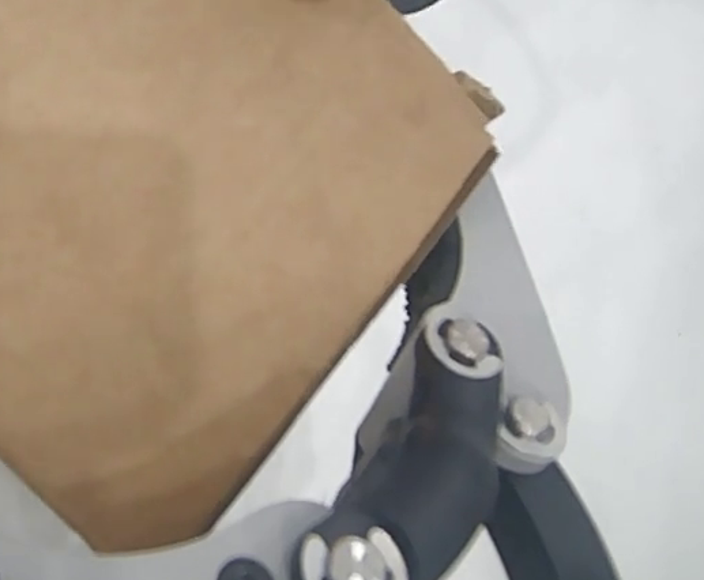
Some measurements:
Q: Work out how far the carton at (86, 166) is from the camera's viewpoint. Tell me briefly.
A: Measured from the camera, the carton at (86, 166) is 7.8 cm away.
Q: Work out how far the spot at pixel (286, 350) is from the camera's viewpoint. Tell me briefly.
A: Measured from the camera, the spot at pixel (286, 350) is 10.1 cm away.
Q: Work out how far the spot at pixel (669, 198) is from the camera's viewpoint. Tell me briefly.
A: Measured from the camera, the spot at pixel (669, 198) is 25.2 cm away.
